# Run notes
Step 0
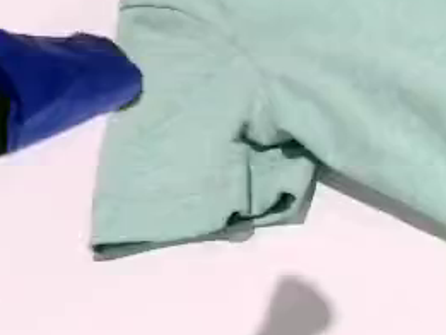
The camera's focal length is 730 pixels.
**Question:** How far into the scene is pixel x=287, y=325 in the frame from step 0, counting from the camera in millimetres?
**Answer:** 173

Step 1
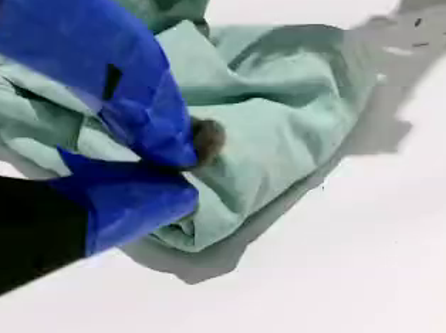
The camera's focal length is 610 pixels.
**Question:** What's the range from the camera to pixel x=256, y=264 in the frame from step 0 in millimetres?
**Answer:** 183

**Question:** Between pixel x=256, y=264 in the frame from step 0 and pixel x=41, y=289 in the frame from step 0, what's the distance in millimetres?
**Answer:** 65

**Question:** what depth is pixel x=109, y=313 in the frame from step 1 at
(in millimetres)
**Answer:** 171

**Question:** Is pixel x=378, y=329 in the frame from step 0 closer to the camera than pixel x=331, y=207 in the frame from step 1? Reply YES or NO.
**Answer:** YES

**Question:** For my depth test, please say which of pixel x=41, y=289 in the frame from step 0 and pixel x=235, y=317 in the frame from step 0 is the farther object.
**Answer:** pixel x=41, y=289 in the frame from step 0

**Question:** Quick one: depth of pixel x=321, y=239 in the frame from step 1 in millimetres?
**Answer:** 198

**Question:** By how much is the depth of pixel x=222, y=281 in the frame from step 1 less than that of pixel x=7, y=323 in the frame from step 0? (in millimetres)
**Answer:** 27

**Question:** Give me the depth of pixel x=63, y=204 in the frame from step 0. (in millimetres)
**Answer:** 215

